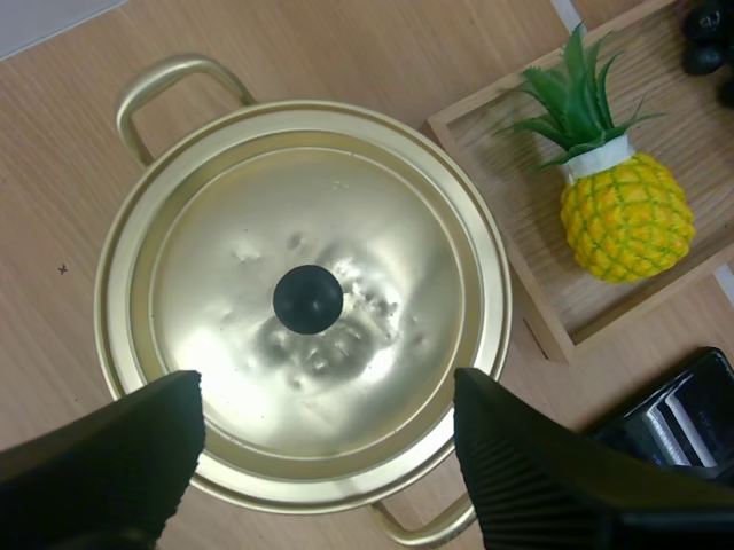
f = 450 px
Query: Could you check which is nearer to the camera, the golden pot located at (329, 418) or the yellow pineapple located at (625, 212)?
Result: the golden pot
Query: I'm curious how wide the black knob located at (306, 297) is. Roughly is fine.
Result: around 27mm
